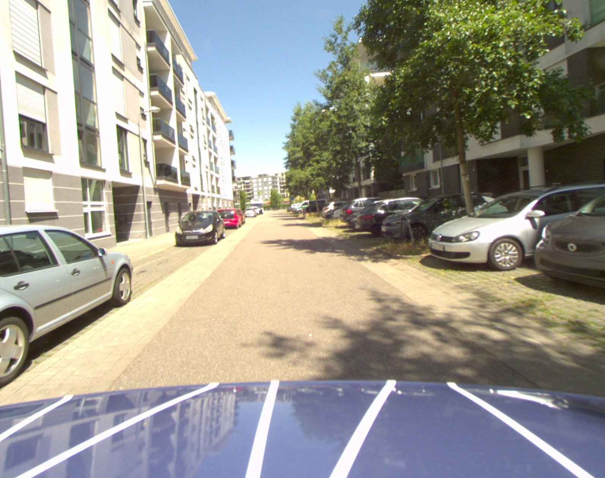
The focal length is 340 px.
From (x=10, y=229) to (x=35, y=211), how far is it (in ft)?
4.08

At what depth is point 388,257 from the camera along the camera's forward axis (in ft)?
31.4

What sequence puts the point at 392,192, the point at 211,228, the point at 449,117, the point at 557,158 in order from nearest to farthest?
1. the point at 449,117
2. the point at 211,228
3. the point at 557,158
4. the point at 392,192

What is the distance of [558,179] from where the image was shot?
15826 millimetres

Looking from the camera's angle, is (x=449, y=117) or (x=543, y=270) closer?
(x=543, y=270)

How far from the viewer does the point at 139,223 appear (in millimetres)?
18492

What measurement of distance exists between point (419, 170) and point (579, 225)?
20677 millimetres

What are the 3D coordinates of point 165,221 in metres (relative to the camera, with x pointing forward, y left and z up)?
(22.24, 9.20, 1.17)

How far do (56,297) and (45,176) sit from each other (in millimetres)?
9105

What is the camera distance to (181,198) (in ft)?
86.3

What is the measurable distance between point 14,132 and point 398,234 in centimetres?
1192

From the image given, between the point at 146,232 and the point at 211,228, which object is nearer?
the point at 211,228

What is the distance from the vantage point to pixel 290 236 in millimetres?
17627

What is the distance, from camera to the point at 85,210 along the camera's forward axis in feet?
42.4

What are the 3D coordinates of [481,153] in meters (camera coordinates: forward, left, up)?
(17.10, -8.54, 4.18)

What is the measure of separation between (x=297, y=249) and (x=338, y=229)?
7.68 m

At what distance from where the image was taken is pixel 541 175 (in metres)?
14.7

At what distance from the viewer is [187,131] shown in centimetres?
2945

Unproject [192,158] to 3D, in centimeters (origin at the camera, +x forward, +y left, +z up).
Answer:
(3075, 1037, 747)

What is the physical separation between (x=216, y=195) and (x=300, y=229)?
24985 millimetres

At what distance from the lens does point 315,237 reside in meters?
16.5

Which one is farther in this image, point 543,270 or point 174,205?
point 174,205

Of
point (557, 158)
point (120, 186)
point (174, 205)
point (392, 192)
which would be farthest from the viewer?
point (392, 192)
